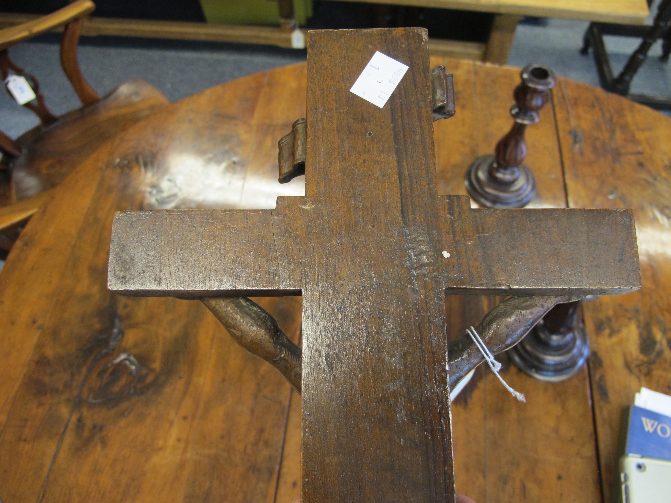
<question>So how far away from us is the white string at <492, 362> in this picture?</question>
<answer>42.8 centimetres</answer>
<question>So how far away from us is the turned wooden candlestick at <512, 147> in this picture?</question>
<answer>64.4 centimetres</answer>
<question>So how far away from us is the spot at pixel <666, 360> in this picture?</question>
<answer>58.4 centimetres</answer>
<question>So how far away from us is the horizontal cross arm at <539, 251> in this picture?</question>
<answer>43.1 centimetres</answer>
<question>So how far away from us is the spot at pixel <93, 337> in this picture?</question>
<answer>61.2 centimetres</answer>
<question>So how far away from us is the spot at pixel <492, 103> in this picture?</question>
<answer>74.3 centimetres</answer>
